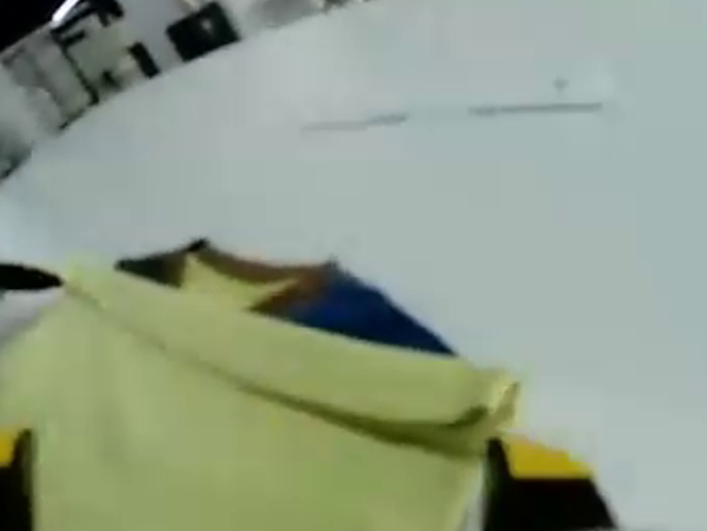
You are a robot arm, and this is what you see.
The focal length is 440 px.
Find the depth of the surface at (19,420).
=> 9.1 inches
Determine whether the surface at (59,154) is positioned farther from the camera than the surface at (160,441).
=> yes
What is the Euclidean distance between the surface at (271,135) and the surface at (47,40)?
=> 255.2 inches
